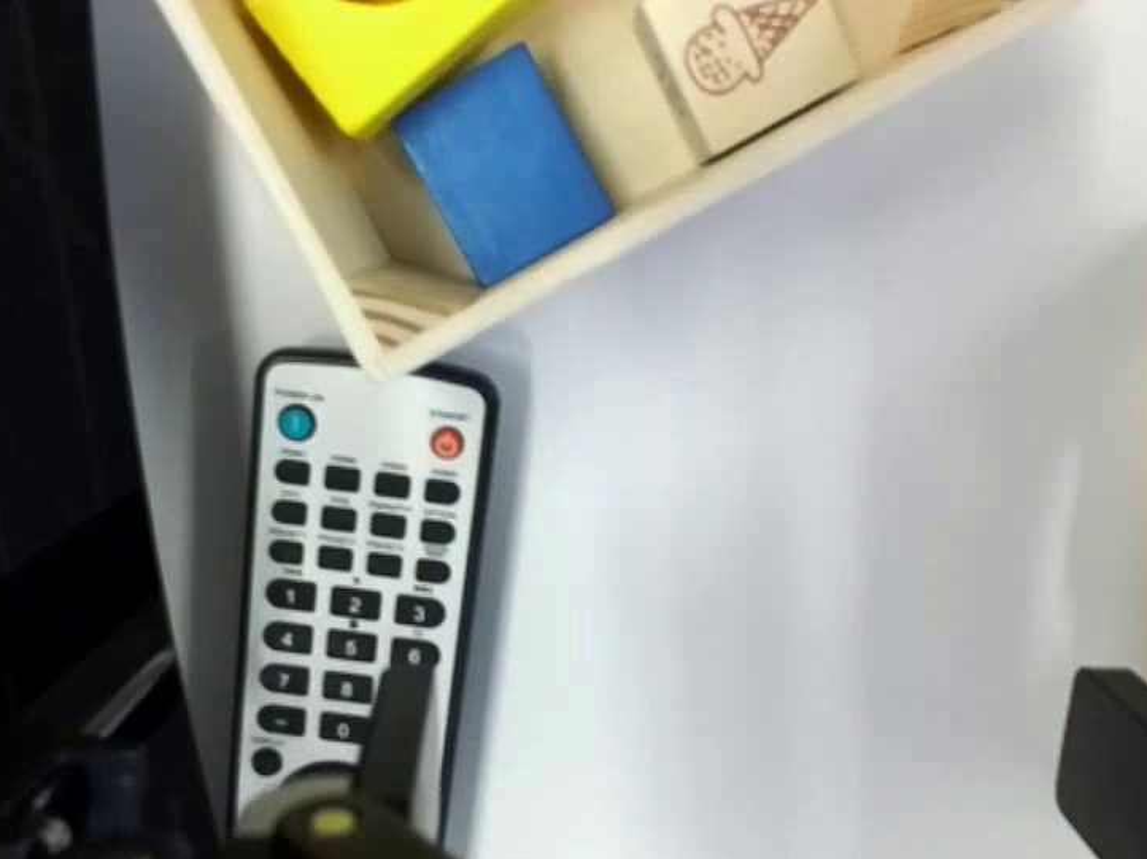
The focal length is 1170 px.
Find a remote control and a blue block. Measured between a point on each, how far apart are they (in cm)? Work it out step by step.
Remote control: at (366, 446), depth ≈ 24.1 cm
Blue block: at (486, 132), depth ≈ 22.5 cm
Offset in the image plane ≈ 6.4 cm
Depth offset = 24.1 − 22.5 = 1.6 cm
Distance = √(offset in the image plane² + depth offset²) = √(6.4² + 1.6²) = 6.6 cm
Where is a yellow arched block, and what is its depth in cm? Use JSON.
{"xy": [366, 50], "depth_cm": 21.2}
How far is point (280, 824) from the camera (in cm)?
11.5
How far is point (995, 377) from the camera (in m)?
0.252
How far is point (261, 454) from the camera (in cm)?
24.2
